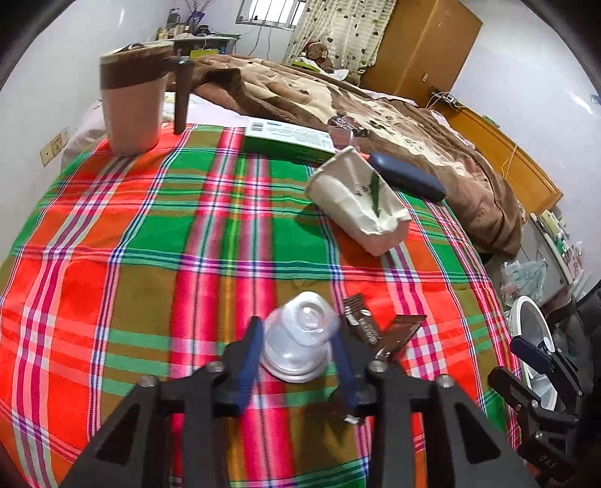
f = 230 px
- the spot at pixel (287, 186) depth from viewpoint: 0.219 metres
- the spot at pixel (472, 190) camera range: 0.630 metres
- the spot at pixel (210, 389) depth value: 0.063 metres
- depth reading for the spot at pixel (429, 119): 1.225 metres
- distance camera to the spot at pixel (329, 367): 0.127 metres
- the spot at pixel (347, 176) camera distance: 0.172 metres
